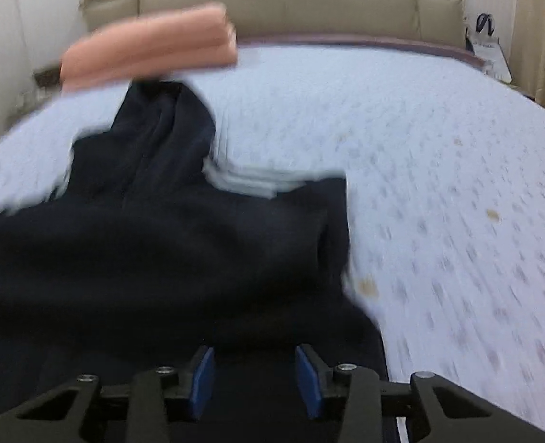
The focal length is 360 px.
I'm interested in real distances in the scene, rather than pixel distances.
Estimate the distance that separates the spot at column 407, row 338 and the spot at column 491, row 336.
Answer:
About 7.5 cm.
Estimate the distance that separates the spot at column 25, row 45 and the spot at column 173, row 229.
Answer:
About 219.9 cm.
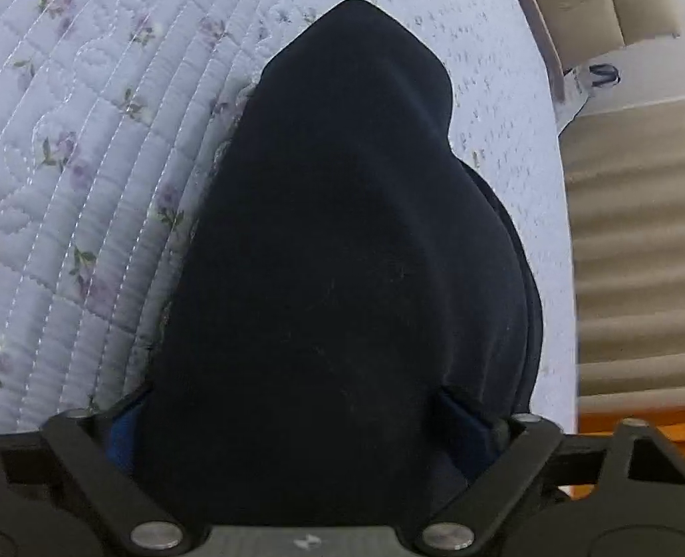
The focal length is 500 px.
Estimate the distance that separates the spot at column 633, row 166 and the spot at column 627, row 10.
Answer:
About 68.4 cm.
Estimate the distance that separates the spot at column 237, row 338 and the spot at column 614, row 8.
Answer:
About 196.1 cm.
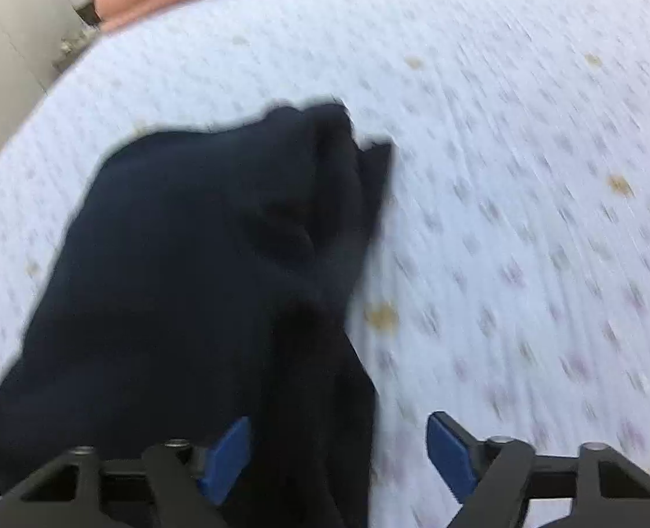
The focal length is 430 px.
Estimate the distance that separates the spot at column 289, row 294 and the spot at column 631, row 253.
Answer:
About 23.7 cm.
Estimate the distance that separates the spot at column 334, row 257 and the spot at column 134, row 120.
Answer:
About 43.8 cm.
